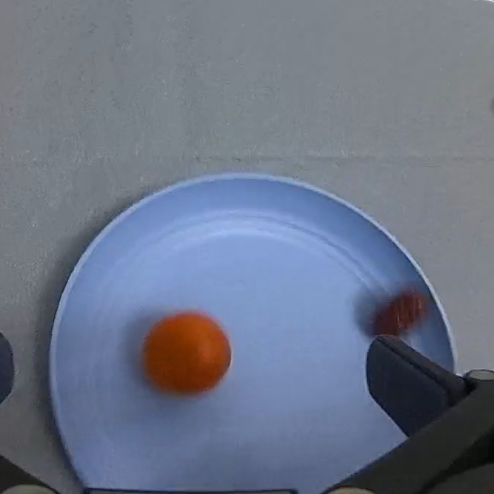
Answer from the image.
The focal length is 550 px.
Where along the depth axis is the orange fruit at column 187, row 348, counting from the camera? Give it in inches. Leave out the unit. 9.0
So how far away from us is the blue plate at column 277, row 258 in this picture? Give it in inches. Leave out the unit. 11.2
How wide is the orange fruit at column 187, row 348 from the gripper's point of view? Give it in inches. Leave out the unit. 1.5
